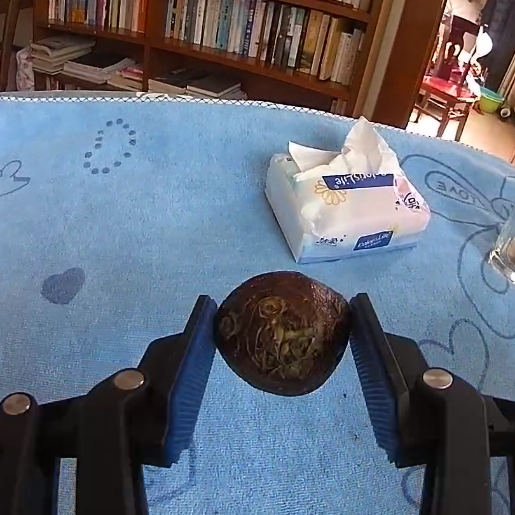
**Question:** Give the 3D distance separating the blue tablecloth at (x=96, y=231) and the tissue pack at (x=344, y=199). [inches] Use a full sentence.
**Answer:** The tissue pack lies at a distance from the blue tablecloth of about 7.8 inches.

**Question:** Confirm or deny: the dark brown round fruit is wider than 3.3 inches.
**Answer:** nope

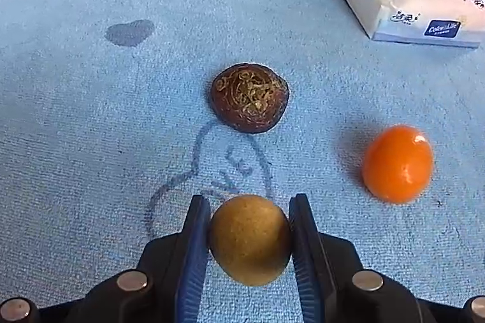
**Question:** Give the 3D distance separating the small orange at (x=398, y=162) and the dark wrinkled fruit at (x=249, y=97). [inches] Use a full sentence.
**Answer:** The dark wrinkled fruit at (x=249, y=97) lies at a distance from the small orange of about 3.2 inches.

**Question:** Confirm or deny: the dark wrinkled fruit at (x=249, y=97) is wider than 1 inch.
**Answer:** yep

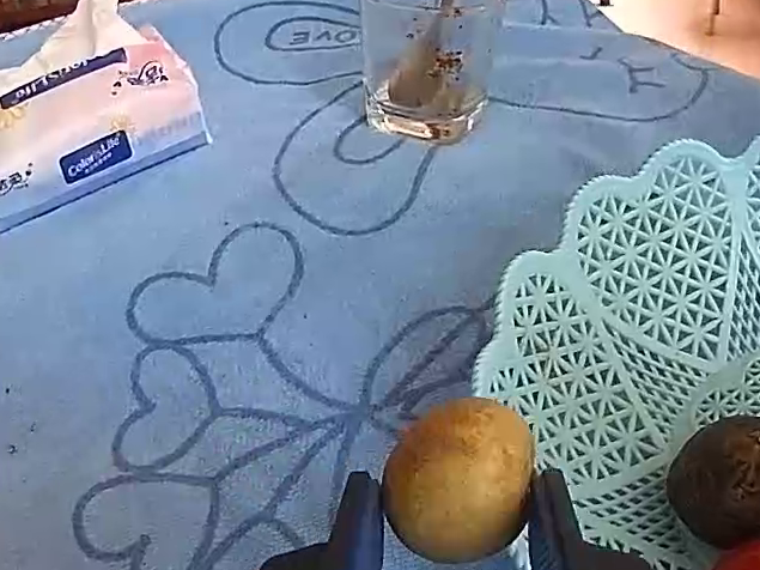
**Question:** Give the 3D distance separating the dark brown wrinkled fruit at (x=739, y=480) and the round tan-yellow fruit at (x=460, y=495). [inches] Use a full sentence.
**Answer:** The round tan-yellow fruit at (x=460, y=495) lies at a distance from the dark brown wrinkled fruit at (x=739, y=480) of about 4.3 inches.

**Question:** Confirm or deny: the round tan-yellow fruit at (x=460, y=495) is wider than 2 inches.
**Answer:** nope

